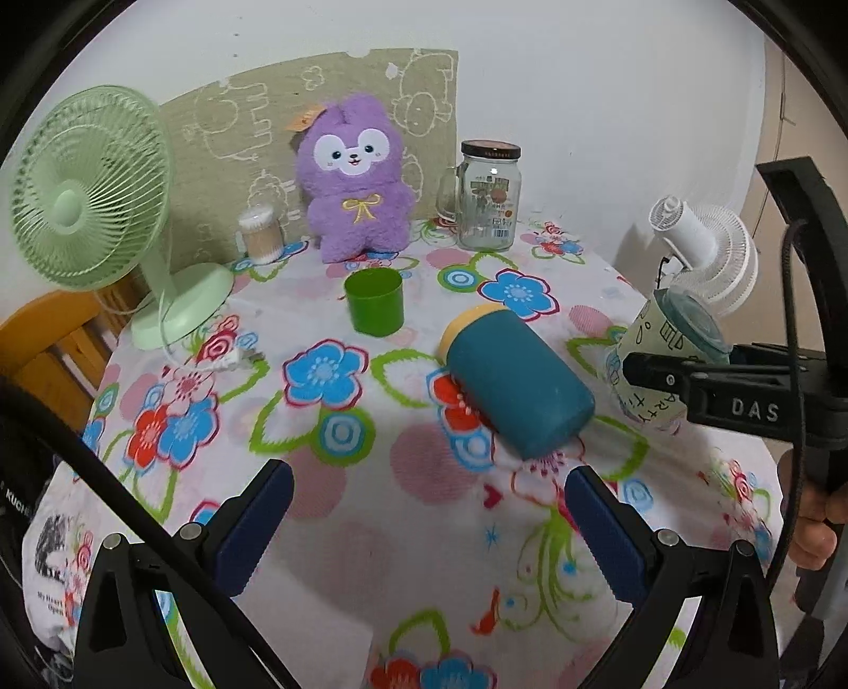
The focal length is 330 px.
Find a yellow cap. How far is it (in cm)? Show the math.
Location: (490, 307)
Endpoints: (437, 352), (493, 302)
Size in the image = √((493 - 437)² + (352 - 302)²) = 75 px
Physical size ≈ 5.6 cm
Distance = focal length × physical size / size in the image = 330 × 5.6 / 75 = 24.6 cm
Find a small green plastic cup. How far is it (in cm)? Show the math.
Location: (369, 314)
Endpoints: (347, 303), (402, 301)
Size in the image = √((402 - 347)² + (303 - 301)²) = 55 px
Physical size ≈ 4.8 cm
Distance = focal length × physical size / size in the image = 330 × 4.8 / 55 = 28.8 cm
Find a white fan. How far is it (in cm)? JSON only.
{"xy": [687, 230], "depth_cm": 43.0}
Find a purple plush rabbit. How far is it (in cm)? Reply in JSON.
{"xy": [351, 151], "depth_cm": 31.2}
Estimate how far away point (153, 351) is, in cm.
29.1
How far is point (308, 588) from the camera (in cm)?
15.2
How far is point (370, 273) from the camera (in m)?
0.293
